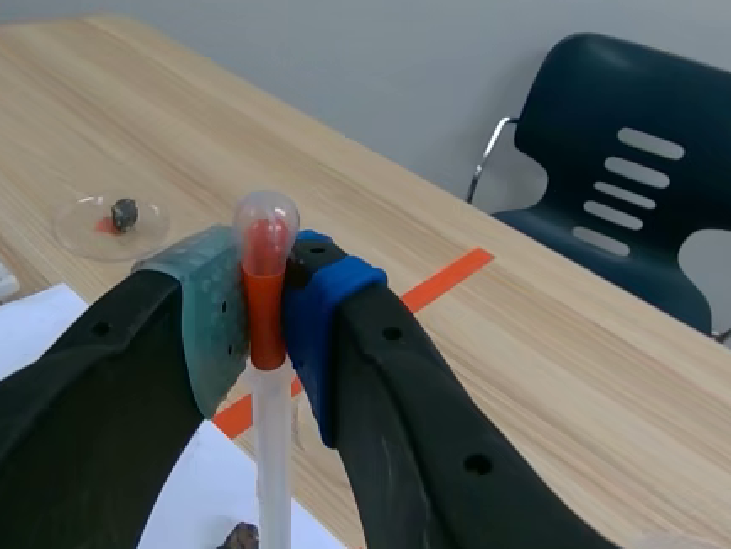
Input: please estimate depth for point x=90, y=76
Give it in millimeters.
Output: 740
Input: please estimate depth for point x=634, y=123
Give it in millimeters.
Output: 1146
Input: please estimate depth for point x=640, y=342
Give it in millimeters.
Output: 569
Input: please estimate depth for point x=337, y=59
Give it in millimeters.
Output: 1252
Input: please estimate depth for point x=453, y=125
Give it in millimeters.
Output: 1311
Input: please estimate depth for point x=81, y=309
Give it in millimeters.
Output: 447
